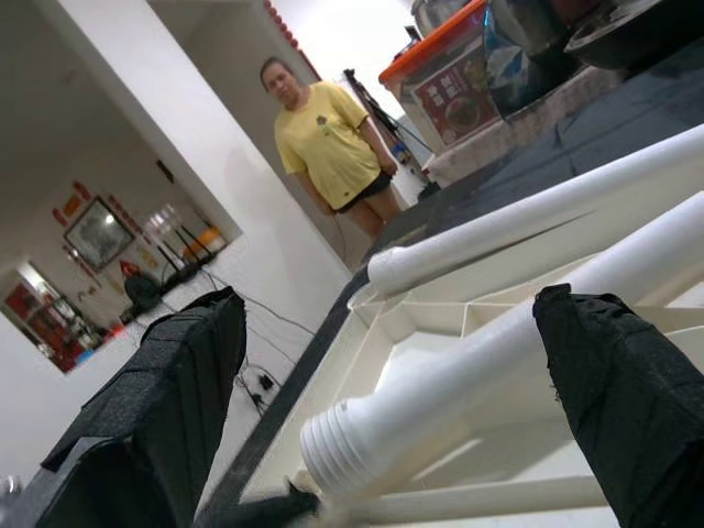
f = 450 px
What's the camera depth reading for the spot at pixel column 517, row 140?
a. 0.33 m
b. 0.18 m
c. 1.15 m
d. 0.62 m
c
From the camera's point of view, is the spot at pixel column 469, row 103 more than 0.5 m away?
a. No
b. Yes
b
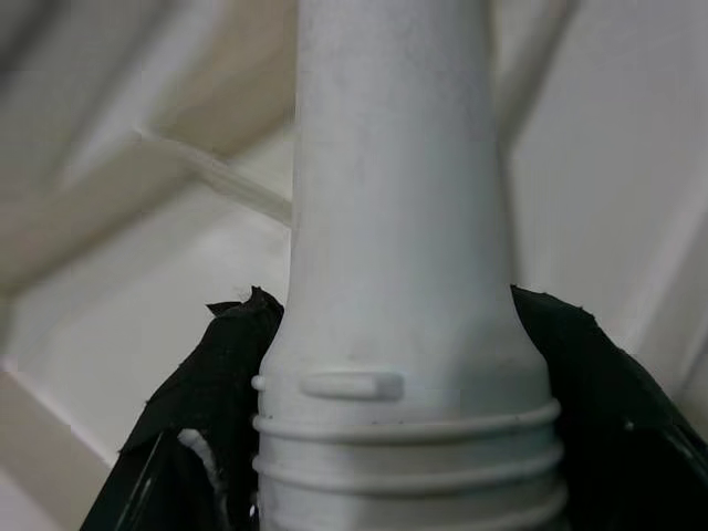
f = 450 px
What's the camera depth reading for the spot at pixel column 470, row 121?
a. 0.07 m
b. 0.04 m
a
From the camera's point of view, is the spot at pixel column 324, row 195 more than 0.11 m away?
a. No
b. Yes
a
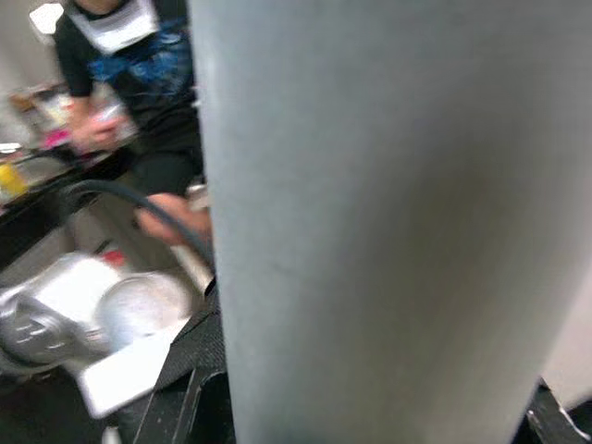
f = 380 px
What's the camera depth reading for the spot at pixel column 206, row 359?
a. 0.04 m
b. 0.07 m
b
From the camera's point of view, is the spot at pixel column 227, row 372 more than 0.093 m away?
a. Yes
b. No
b
